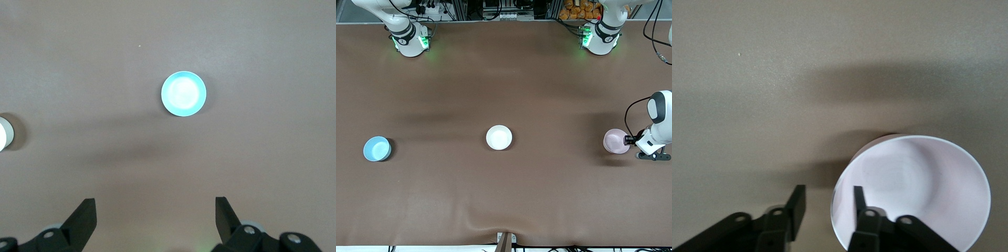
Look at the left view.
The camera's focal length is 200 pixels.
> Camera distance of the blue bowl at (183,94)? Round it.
That's 59 cm.
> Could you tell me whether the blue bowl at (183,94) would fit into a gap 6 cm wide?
No.
